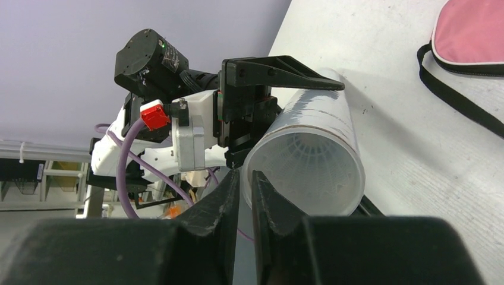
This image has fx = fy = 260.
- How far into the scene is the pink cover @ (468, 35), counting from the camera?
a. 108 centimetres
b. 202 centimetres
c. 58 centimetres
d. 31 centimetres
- d
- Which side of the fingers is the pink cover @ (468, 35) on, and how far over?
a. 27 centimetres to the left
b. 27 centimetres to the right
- b
